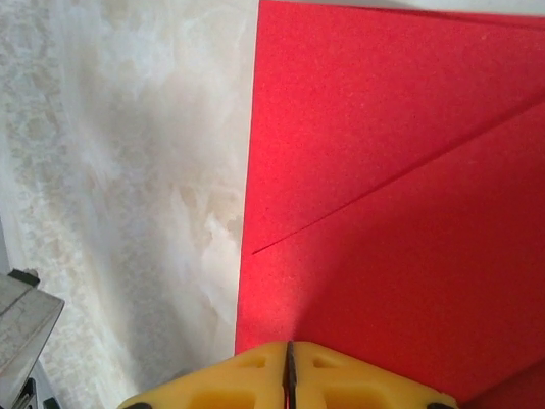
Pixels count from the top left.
(1) need distance point (x=346, y=211) to point (x=184, y=385)
1) 0.9 centimetres
2) 2.0 centimetres
3) 4.3 centimetres
Solution: 3
(2) What's the camera's distance to point (x=392, y=300)?
1) 7.1 centimetres
2) 4.7 centimetres
Solution: 1
(3) What's the as-the-crow-flies distance from point (x=361, y=82) to point (x=253, y=176)?
1) 2.2 centimetres
2) 3.8 centimetres
Solution: 2
(4) How much further from the camera does point (x=64, y=284) appear to be than point (x=306, y=265)?
1) 30.6 centimetres
2) 13.3 centimetres
3) 20.2 centimetres
4) 8.8 centimetres
Solution: 3
(5) what depth is point (x=361, y=82) at
1) 6.8 centimetres
2) 12.7 centimetres
Solution: 1
(6) Tell me if point (x=346, y=211) is nearer to the camera than 4 centimetres.
1) Yes
2) No
Solution: 2
(7) Looking at this photo, what's the depth of point (x=184, y=385)?
1) 13.8 centimetres
2) 27.2 centimetres
3) 7.0 centimetres
Solution: 3
(8) What is the distance between the camera and point (x=253, y=176)?
1) 18.8 centimetres
2) 36.1 centimetres
3) 5.1 centimetres
4) 9.8 centimetres
Solution: 4
